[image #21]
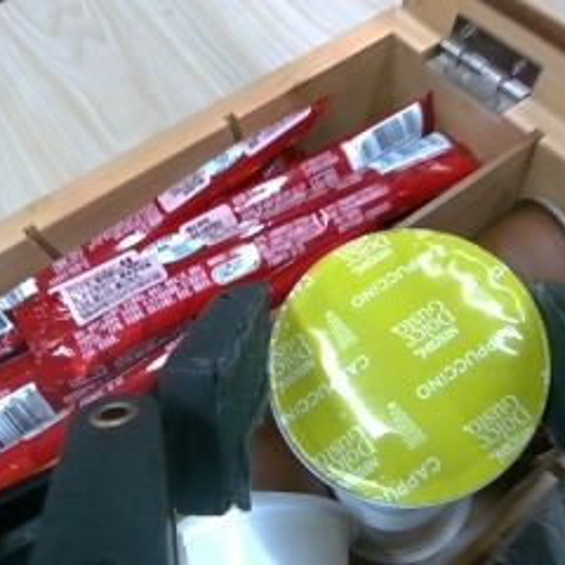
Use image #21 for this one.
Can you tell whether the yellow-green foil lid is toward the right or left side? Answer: right
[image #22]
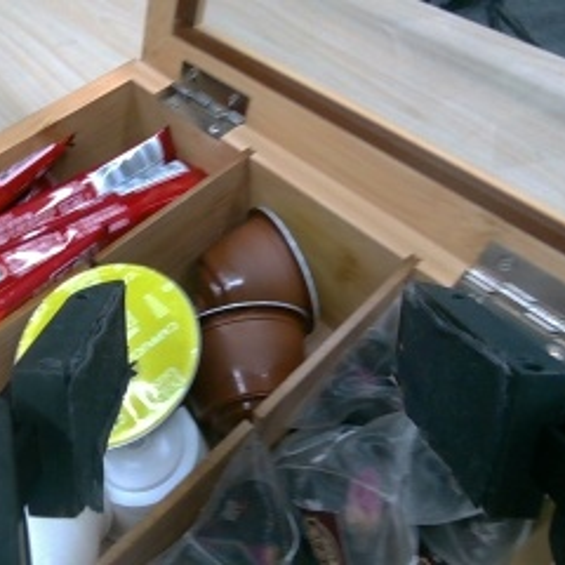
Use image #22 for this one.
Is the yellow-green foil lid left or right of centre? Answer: left
